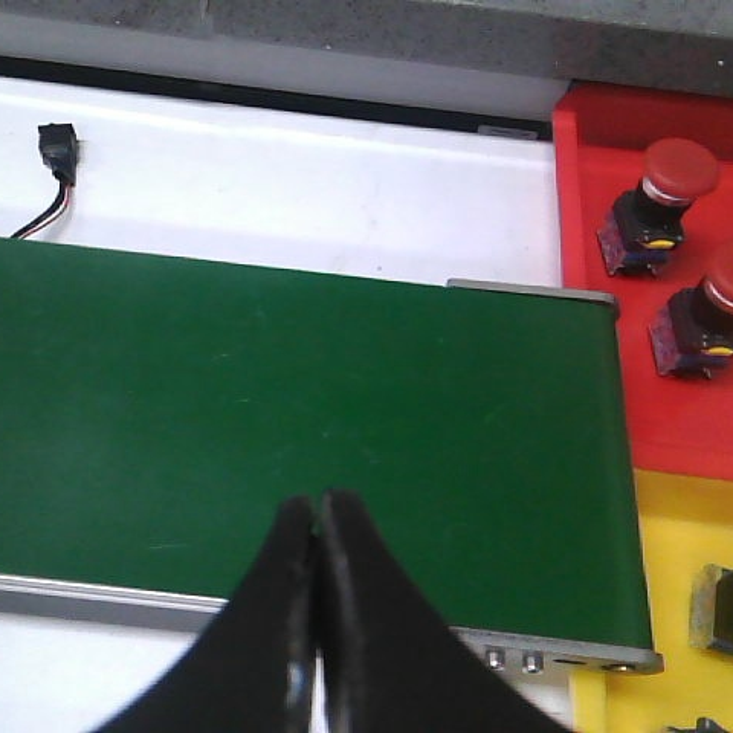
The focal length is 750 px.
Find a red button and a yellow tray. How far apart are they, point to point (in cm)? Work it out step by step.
Red button: pixel (678, 167), depth ≈ 37.1 cm
Yellow tray: pixel (698, 523), depth ≈ 35.8 cm
Offset across the image ≈ 17.1 cm
Depth offset = 37.1 − 35.8 = 1.3 cm
Total distance = √(offset across the image² + depth offset²) = √(17.1² + 1.3²) = 17.1 cm
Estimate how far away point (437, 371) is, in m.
0.318
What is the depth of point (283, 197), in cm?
45.2
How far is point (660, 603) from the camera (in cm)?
34.1
